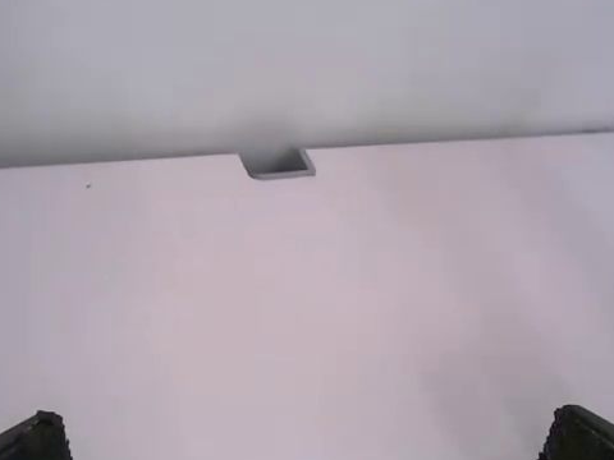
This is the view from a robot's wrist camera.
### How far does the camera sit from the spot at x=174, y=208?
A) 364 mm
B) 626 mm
A

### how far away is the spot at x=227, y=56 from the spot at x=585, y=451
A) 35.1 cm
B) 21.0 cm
A

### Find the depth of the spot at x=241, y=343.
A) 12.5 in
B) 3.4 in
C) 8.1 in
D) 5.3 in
A

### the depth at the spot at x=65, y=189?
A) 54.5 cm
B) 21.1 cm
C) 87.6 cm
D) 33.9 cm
D

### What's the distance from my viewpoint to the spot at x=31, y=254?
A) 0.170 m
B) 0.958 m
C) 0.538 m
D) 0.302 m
D

